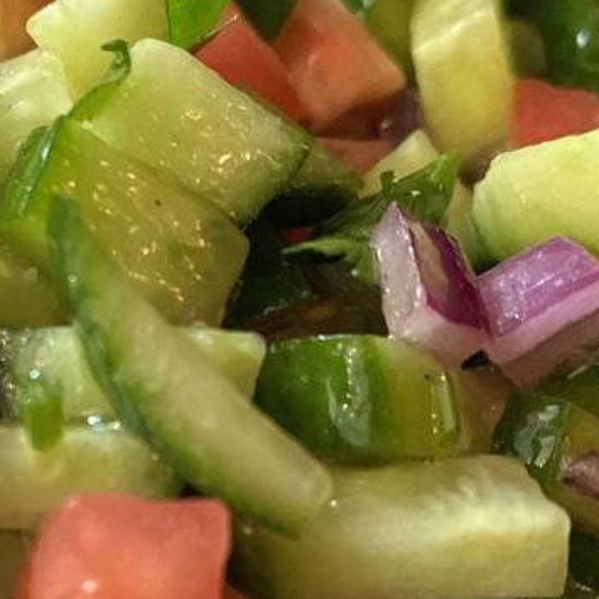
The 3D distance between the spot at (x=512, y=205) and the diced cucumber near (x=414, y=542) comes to 3.3 cm.
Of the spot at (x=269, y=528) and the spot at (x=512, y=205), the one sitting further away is the spot at (x=512, y=205).
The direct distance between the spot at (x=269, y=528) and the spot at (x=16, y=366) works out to 2.0 cm.
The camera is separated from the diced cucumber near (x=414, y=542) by 14.4 cm.
